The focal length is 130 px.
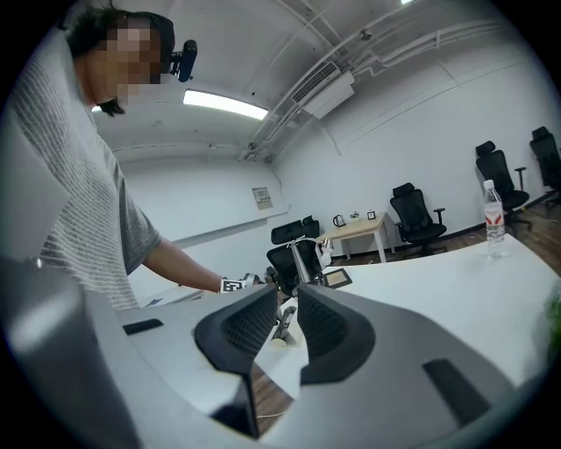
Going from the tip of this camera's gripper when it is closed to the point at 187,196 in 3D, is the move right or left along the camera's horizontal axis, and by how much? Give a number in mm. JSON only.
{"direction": "left", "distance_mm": 1741}

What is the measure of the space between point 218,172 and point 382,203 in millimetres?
3214

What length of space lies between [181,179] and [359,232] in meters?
3.016

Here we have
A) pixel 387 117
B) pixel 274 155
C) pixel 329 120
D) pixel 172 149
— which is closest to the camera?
pixel 387 117

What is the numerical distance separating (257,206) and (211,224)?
3.600ft

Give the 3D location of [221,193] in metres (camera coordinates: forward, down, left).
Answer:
(2.545, -0.556, 1.256)

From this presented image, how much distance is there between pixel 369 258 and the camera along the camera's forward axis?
2154mm

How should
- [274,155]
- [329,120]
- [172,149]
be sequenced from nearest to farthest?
1. [172,149]
2. [329,120]
3. [274,155]

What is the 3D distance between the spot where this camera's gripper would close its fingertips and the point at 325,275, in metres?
0.610

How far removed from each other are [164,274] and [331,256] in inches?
118.77

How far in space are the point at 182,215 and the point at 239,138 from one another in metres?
1.973

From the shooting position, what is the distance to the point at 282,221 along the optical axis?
336.8 centimetres

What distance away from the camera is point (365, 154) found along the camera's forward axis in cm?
192.9

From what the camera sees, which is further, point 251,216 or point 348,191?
point 251,216

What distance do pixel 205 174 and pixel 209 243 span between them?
4.586 feet

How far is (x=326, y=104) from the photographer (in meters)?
1.789

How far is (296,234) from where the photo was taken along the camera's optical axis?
121.6cm

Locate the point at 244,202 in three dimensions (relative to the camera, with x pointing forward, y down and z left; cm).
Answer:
(281.9, -40.2, 84.3)

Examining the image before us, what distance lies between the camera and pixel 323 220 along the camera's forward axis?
2785mm

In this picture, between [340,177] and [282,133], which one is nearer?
[340,177]

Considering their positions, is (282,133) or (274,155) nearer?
(282,133)

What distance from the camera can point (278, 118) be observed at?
224.6 centimetres

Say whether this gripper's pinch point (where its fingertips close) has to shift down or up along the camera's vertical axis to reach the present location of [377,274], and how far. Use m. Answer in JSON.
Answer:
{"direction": "down", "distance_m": 0.166}

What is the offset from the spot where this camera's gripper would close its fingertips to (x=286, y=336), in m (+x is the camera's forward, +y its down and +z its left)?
(0.205, 0.282, -0.017)

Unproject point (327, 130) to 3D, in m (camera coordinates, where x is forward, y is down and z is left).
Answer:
(2.288, -1.811, -0.895)

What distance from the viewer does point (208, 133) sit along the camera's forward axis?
211.9cm

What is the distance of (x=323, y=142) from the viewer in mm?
2403
